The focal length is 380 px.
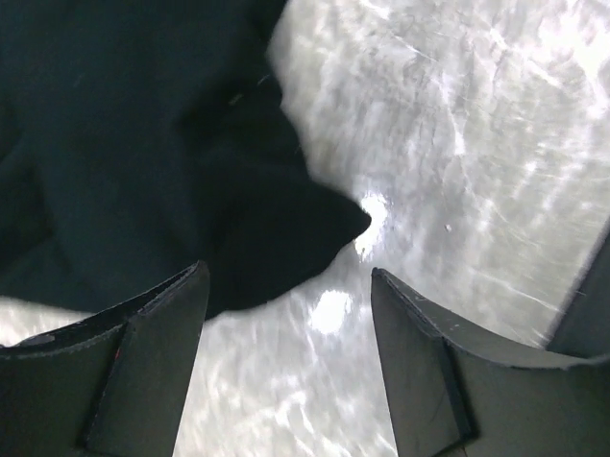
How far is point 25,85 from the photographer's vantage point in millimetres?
170

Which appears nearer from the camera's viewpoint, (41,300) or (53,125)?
(53,125)

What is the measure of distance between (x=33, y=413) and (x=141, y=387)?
3.4 cm

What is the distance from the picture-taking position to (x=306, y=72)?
0.584 ft

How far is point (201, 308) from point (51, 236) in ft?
0.34

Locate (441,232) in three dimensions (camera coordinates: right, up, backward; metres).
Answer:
(0.071, -0.002, -0.196)

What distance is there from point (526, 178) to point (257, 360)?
0.565 ft

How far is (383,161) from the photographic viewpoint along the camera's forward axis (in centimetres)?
18.7

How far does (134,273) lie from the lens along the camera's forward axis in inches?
7.28

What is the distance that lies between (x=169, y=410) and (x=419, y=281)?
0.458ft

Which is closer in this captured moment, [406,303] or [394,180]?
[406,303]

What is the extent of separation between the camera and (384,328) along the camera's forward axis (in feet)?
0.41

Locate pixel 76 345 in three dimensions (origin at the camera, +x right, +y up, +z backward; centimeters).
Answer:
(-4.3, -2.2, -7.0)

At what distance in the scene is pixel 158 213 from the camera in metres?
0.18

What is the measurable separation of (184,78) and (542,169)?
0.18m

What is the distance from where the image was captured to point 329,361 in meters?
0.21

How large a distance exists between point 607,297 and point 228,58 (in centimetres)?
23.3

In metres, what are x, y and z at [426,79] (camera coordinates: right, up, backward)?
(0.058, 0.072, -0.180)

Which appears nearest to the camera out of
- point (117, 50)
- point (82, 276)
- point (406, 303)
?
point (406, 303)

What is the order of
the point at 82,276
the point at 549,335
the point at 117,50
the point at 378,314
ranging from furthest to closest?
the point at 549,335
the point at 82,276
the point at 117,50
the point at 378,314

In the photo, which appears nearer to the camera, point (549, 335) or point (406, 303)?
point (406, 303)

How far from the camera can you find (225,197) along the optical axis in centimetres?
17.8

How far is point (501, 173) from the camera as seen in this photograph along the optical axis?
0.624ft
